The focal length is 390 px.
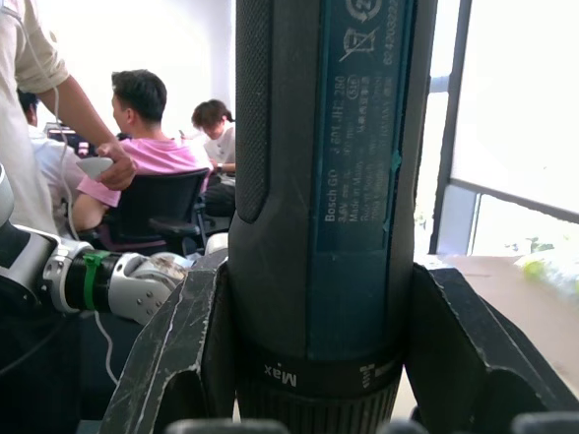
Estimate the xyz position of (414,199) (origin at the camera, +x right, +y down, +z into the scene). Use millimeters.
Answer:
(23, -3, 70)

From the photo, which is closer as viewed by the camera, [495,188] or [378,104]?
[378,104]

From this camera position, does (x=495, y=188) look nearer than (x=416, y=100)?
No

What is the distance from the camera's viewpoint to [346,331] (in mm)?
71

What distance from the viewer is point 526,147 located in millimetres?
1075

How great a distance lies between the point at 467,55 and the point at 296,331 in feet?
4.979

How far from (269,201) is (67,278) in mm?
355

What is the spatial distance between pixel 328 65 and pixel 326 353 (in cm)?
5.0

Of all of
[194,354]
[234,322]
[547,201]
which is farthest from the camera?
[547,201]

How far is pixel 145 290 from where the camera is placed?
1.187ft

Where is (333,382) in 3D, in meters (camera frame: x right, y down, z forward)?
(0.008, 0.032, 0.074)

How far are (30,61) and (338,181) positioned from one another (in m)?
0.968

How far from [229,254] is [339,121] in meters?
0.034

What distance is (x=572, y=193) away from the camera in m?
0.938

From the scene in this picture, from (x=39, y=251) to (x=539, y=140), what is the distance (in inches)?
45.33

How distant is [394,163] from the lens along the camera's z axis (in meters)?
0.065

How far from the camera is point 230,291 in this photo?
3.13 inches

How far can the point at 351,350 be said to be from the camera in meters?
0.073

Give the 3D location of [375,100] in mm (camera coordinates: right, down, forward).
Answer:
(14, -18, 61)

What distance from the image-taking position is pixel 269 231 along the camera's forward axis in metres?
0.068

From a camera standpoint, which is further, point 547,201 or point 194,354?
point 547,201

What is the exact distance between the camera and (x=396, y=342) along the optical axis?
7.8cm

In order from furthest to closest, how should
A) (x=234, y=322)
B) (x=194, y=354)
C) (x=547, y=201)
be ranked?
(x=547, y=201) > (x=234, y=322) > (x=194, y=354)
